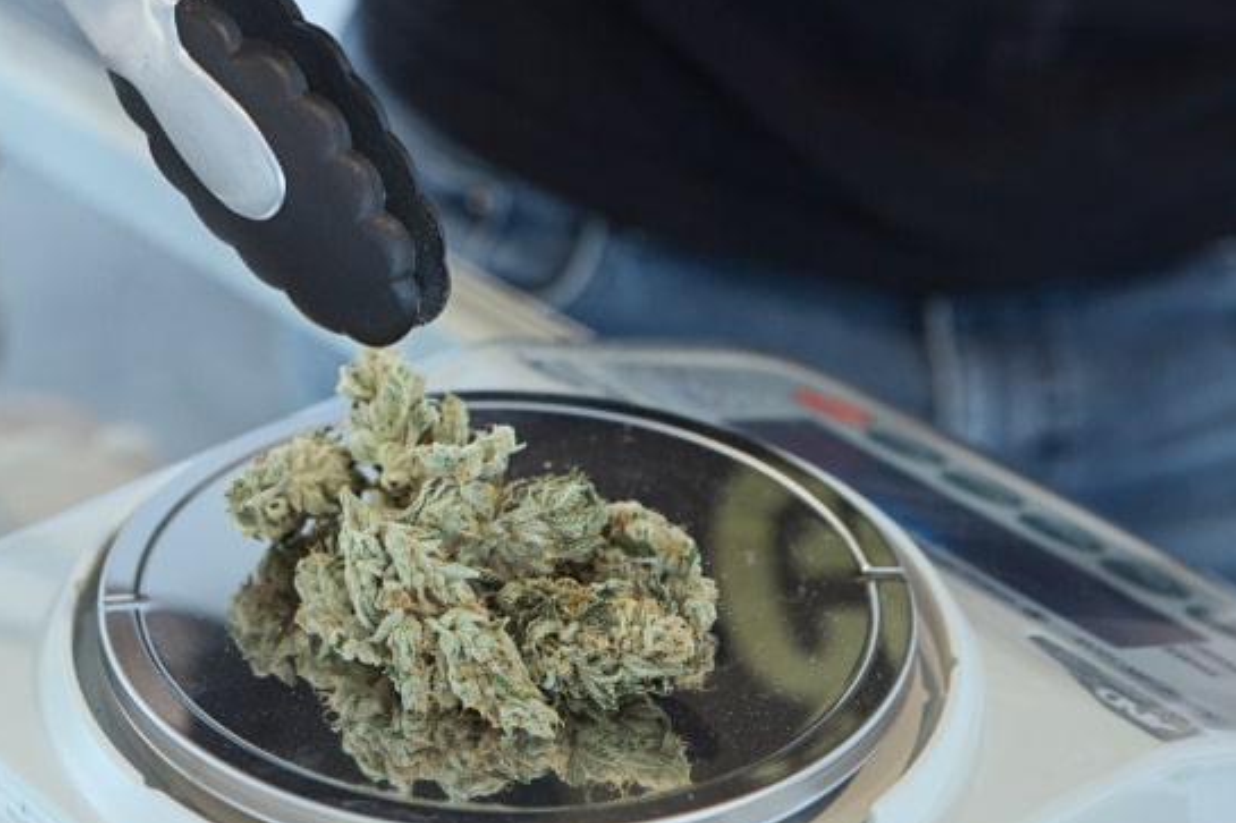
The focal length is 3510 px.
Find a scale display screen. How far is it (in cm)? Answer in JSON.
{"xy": [978, 540], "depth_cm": 55.2}
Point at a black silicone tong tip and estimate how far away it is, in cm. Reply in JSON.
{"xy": [323, 159], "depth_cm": 50.0}
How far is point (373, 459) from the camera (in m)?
0.520
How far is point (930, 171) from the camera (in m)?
0.806
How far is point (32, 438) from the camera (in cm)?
70.4
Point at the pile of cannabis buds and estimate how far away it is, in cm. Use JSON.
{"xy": [466, 599], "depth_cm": 49.5}
